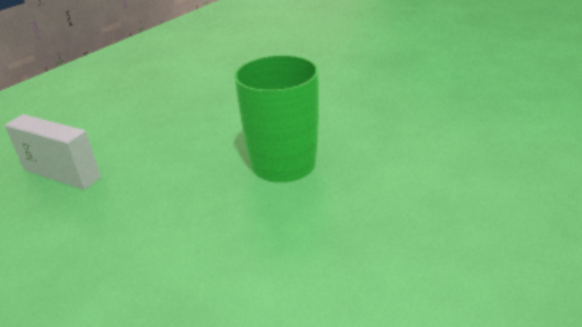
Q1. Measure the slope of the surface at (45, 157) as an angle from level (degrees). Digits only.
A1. 90

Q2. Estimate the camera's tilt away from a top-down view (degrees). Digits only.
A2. 55

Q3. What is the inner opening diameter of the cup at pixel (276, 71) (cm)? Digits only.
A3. 4.4

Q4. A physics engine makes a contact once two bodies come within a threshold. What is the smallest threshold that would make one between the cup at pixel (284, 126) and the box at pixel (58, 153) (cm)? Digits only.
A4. 9.2

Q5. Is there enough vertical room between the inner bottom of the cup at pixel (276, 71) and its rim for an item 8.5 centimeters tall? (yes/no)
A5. No.

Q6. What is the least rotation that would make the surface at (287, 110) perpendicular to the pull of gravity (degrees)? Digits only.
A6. 89

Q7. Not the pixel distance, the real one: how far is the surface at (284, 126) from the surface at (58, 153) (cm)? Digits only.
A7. 13.7

